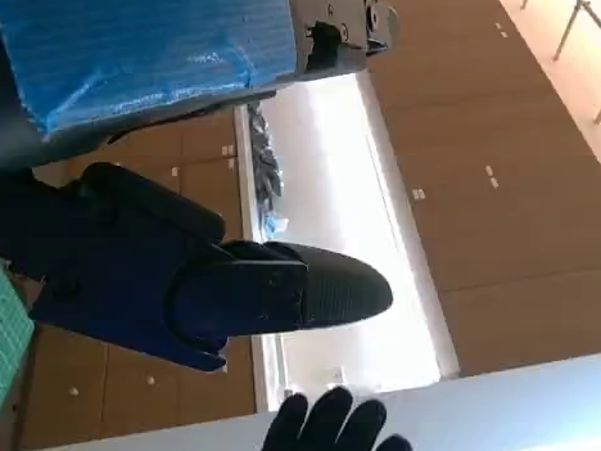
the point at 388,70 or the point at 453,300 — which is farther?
the point at 388,70

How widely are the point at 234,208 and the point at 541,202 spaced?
121.3 centimetres

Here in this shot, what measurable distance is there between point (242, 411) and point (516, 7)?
287.4 centimetres

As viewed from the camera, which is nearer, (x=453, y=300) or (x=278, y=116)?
(x=453, y=300)

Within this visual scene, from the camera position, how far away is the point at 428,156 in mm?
2024

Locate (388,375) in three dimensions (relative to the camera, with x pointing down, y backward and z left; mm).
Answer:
(560, -1902, -329)

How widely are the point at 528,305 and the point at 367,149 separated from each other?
1.091 metres

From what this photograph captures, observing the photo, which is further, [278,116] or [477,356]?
[278,116]

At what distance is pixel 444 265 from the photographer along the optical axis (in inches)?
69.21

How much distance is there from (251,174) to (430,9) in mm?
1298

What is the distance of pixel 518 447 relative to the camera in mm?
846

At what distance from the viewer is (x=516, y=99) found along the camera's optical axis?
7.037 ft

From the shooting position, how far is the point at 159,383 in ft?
5.759

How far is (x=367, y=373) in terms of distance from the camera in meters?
1.917

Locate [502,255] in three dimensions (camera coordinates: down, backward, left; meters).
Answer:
(0.102, -1.751, -0.708)

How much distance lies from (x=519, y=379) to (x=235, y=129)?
1780 mm

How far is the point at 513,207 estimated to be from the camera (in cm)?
185.0

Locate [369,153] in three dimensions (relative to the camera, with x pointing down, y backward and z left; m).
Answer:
(-0.347, -2.401, -0.330)

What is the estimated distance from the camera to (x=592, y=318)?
159.6 centimetres

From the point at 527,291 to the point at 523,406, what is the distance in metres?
0.868

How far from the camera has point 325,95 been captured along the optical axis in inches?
106.87
